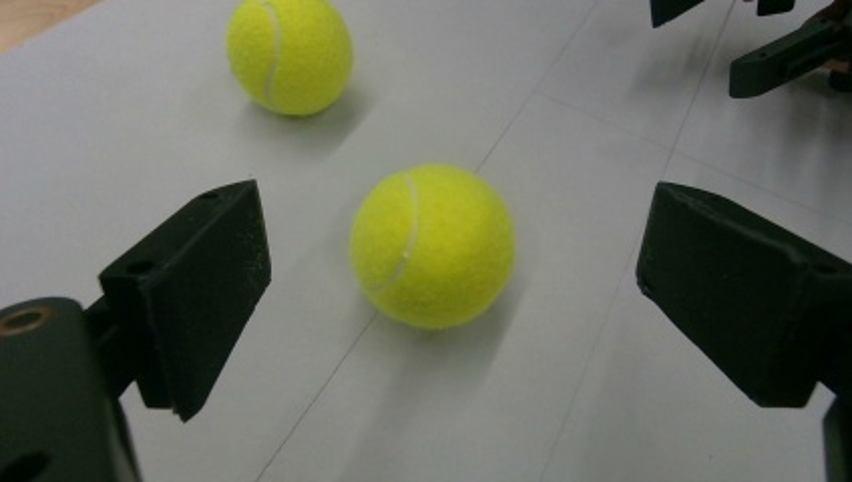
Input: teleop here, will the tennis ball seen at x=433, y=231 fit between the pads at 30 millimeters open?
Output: No.
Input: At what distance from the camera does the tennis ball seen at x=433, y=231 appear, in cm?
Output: 15.1 centimeters.
